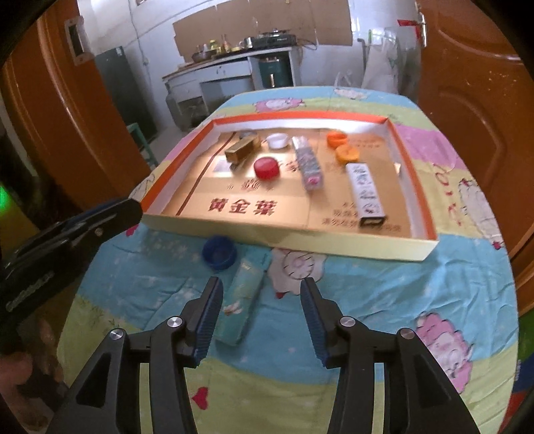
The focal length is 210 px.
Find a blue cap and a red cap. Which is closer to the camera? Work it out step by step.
Blue cap: at (219, 252), depth ≈ 18.1 cm
Red cap: at (266, 168), depth ≈ 22.7 cm
Depths: 18.1 < 22.7
Answer: blue cap
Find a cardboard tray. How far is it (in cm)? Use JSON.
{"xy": [334, 242], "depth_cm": 14.9}
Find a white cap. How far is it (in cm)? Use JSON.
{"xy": [277, 140], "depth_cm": 26.4}
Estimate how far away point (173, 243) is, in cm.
20.6
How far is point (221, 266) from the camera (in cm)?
17.2
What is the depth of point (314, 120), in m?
0.28
